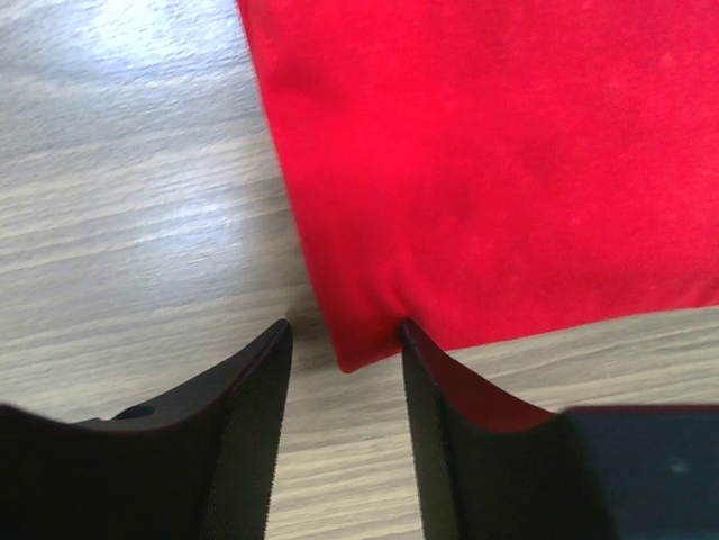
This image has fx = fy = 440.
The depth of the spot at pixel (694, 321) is 16.3 cm.
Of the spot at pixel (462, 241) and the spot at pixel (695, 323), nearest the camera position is the spot at pixel (462, 241).
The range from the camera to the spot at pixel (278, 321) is 14.6 cm.
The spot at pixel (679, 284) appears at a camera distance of 14.7 cm.
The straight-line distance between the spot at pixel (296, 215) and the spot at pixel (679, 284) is 12.9 cm.
